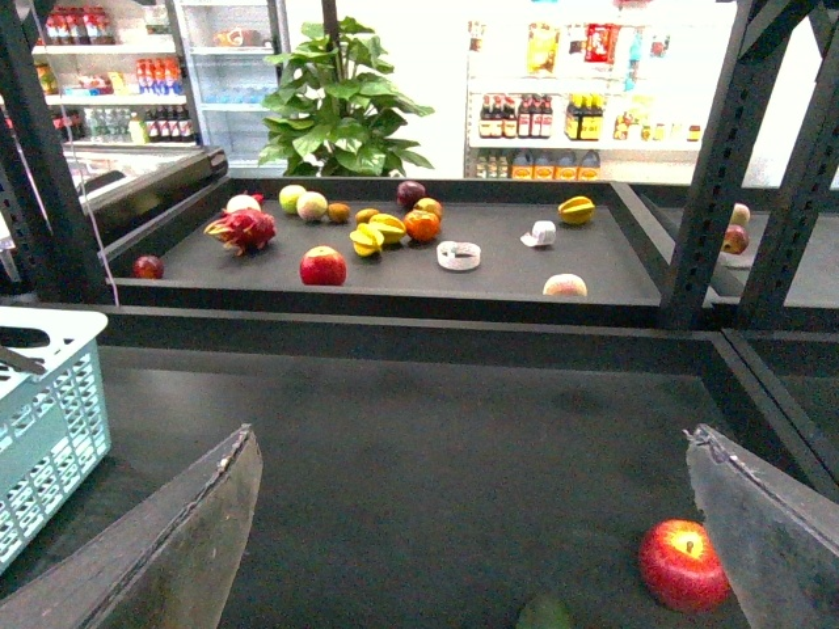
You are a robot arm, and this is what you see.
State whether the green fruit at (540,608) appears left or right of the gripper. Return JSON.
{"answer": "right"}
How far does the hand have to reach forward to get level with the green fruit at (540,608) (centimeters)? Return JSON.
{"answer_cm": 19.1}
